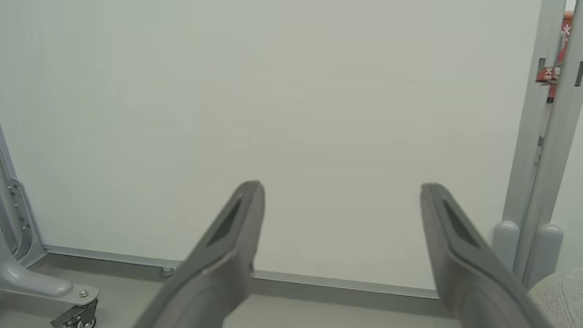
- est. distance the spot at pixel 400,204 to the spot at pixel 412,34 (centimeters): 27
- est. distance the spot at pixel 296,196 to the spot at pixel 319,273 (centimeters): 17
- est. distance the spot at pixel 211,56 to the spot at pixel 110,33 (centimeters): 18
